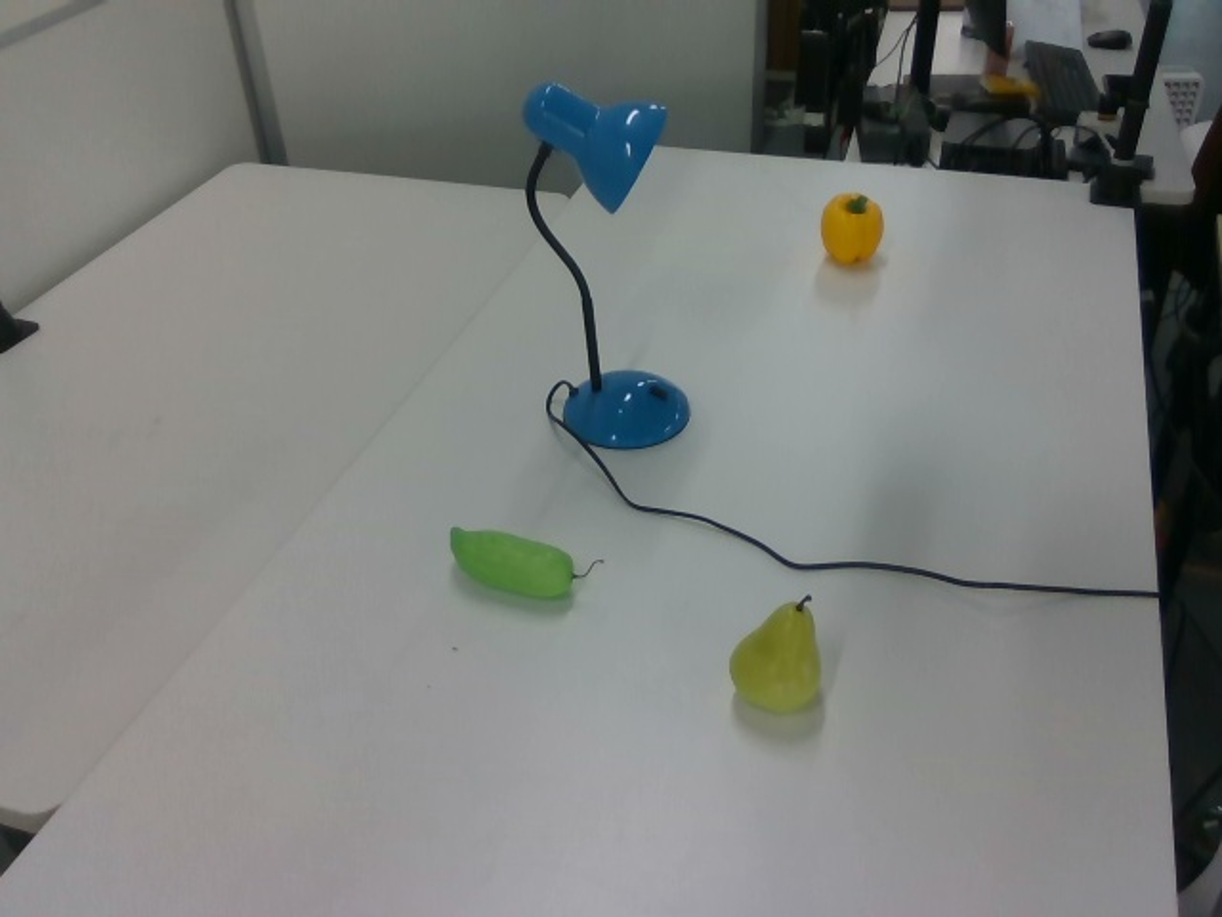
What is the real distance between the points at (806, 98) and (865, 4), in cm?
8.7
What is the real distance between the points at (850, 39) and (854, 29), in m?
0.024
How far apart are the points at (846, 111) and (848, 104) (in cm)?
0.7
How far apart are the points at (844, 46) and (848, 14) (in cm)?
2.6
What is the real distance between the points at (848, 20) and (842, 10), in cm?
2.5
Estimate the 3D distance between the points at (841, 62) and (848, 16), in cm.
3.7
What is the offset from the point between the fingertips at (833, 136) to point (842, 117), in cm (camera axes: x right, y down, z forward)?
1.5, -2.6, 3.1
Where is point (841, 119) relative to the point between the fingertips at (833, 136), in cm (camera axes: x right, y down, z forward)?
1.3, -2.5, 3.3
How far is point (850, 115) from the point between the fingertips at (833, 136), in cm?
4.4
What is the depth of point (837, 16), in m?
0.959
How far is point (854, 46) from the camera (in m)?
0.981
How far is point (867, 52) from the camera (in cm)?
102.7
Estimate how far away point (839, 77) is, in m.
0.977
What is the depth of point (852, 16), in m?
0.985
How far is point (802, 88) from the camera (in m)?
0.970
